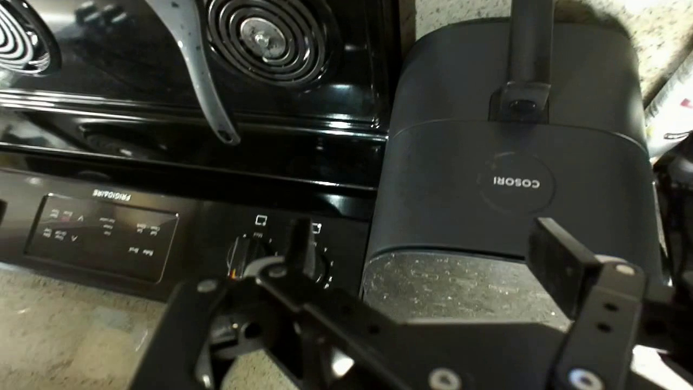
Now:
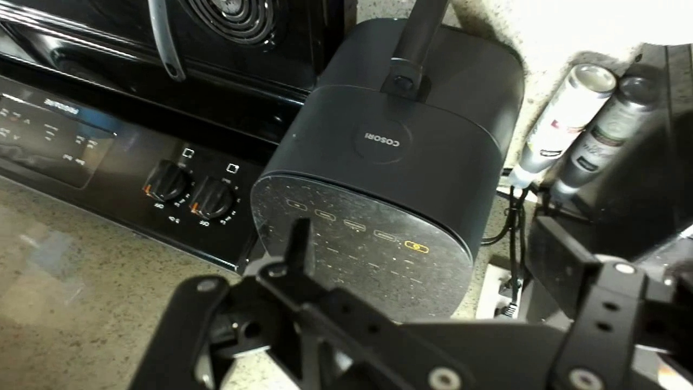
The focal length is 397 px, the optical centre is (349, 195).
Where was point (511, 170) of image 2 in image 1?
hidden
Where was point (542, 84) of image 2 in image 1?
[657, 58]
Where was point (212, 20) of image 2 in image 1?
[251, 67]
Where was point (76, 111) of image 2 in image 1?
[128, 197]
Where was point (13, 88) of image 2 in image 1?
[57, 185]
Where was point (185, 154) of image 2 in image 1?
[258, 222]
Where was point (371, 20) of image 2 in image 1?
[436, 30]
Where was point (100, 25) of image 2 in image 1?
[124, 95]
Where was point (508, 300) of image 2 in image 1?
hidden
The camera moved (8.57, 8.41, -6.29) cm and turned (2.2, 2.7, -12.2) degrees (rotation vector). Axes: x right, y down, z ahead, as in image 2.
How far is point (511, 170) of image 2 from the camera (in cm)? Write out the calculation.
Match in image 1: hidden, so can't triangulate
Depth by eye ≈ 63.1 cm
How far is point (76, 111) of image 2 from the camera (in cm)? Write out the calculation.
Match in image 1: (128, 197)
Lens distortion: small
Without the rotation = (128, 197) rotated by (-2.2, -2.7, 12.2) degrees = (106, 162)
Disparity in y = 162 - 111 = 51 px
Pixels from centre = 162 - 195 = -33 px
Depth = (focal length * move down - pixels from centre * move ahead) / disparity = (397 * 8.41 - (-33) * (-6.29)) / 51 = (3338.77 - 207.57) / 51 = 3131.2 / 51 = 61.4 cm
